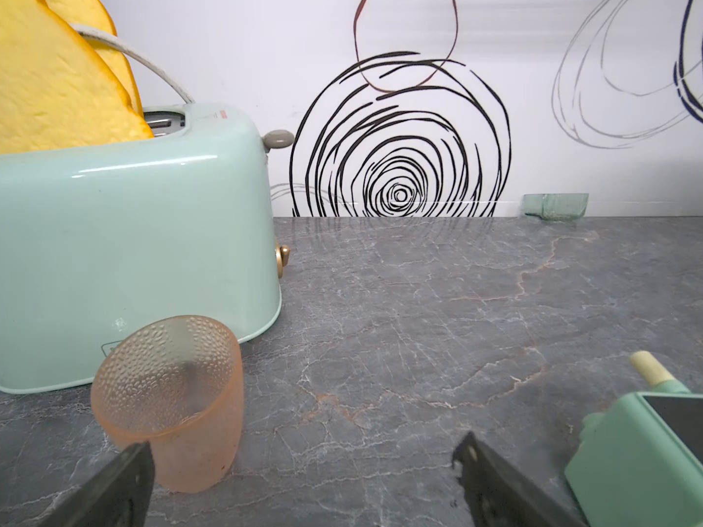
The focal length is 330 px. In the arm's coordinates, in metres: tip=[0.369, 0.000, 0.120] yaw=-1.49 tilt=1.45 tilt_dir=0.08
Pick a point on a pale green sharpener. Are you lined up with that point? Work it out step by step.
Pale green sharpener: pixel (676, 471)
Spot straight below the gripper: below the image
Offset right in the image ≈ 0.152 m
Offset up in the image ≈ 0.017 m
Image right, in the arm's axes = (cos(yaw), sin(yaw)) = (cos(-1.49), sin(-1.49)) = (0.081, -0.997)
Image up, in the arm's axes = (-sin(yaw), cos(yaw)) = (0.997, 0.081)
Move = offset right * image right + offset up * image up = 0.152 * (0.081, -0.997) + 0.017 * (0.997, 0.081) = (0.029, -0.150) m
Goal = tip + move = (0.369, 0.000) + (0.029, -0.150) = (0.398, -0.150) m
Distance to move = sqrt(0.029^2 + (-0.150)^2) = 0.153 m
Lined up (within 0.02 m)? 0.153 >= 0.02, so no
